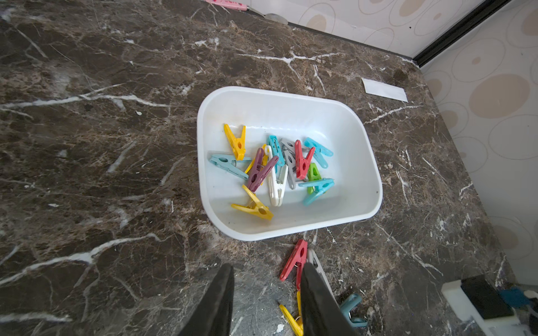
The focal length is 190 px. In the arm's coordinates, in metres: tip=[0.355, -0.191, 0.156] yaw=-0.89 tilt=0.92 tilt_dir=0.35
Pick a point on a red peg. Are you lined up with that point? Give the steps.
Red peg: at (298, 258)
Going straight down, the gripper lands at: (218, 260)
Offset right in the image: about 0.098 m
Offset up in the image: about 0.000 m
Image right, in the arm's axes = (cos(yaw), sin(yaw)) = (cos(-0.89), sin(-0.89)) = (0.629, -0.777)
Image up, in the arm's axes = (-sin(yaw), cos(yaw)) = (0.777, 0.629)
Move = offset right * image right + offset up * image up = 0.098 * (0.629, -0.777) + 0.000 * (0.777, 0.629) = (0.062, -0.076) m
New position = tip + move = (0.355, -0.191) + (0.062, -0.076) = (0.417, -0.267) m
Length of the move = sqrt(0.062^2 + (-0.076)^2) = 0.098 m
Lined up (within 0.02 m)? 0.098 >= 0.02, so no
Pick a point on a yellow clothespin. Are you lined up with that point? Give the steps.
Yellow clothespin: at (236, 142)
Going straight down, the gripper lands at: (218, 260)
Offset right in the image: about 0.007 m
Offset up in the image: about 0.132 m
Image right, in the arm's axes = (cos(yaw), sin(yaw)) = (cos(-0.89), sin(-0.89)) = (0.629, -0.777)
Image up, in the arm's axes = (-sin(yaw), cos(yaw)) = (0.777, 0.629)
Move = offset right * image right + offset up * image up = 0.007 * (0.629, -0.777) + 0.132 * (0.777, 0.629) = (0.107, 0.078) m
New position = tip + move = (0.355, -0.191) + (0.107, 0.078) = (0.462, -0.113) m
Length of the move = sqrt(0.107^2 + 0.078^2) = 0.132 m
Lined up (within 0.02 m)? 0.132 >= 0.02, so no
